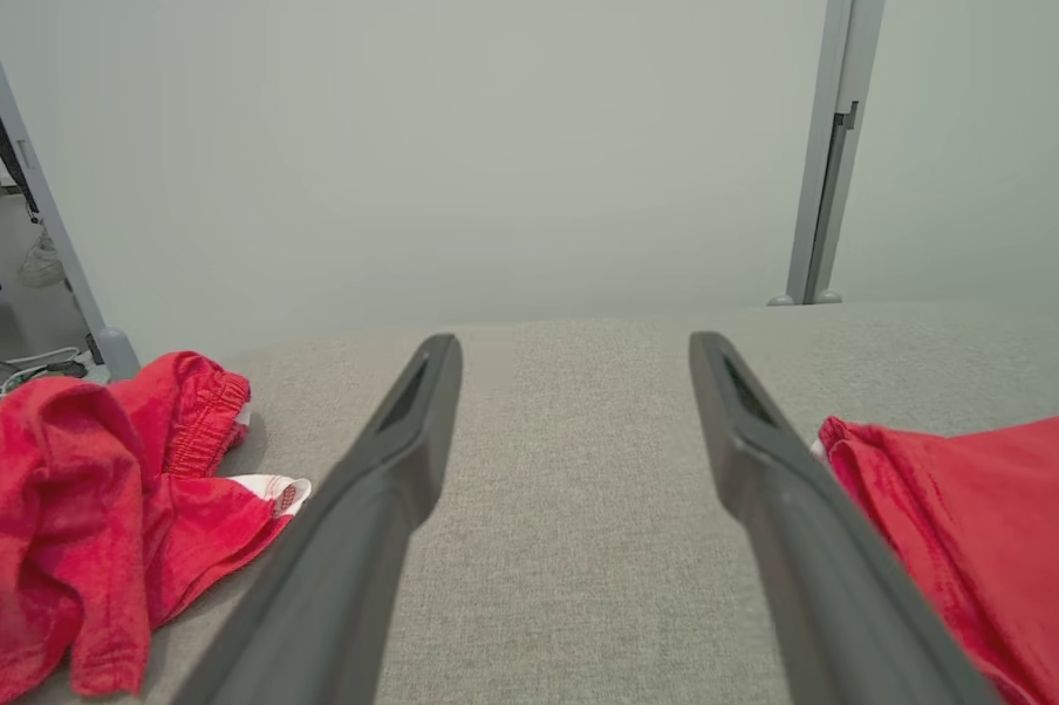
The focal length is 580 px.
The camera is 22.6 centimeters above the table.
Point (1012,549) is 3.3 centimeters above the table.
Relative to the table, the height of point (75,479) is 7.2 centimeters.
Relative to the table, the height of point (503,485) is 0.0 centimeters.
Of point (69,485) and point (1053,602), point (1053,602) is lower.
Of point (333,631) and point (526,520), point (333,631) is higher.
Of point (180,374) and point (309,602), point (309,602) is higher.
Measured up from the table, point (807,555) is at 17.2 centimeters.
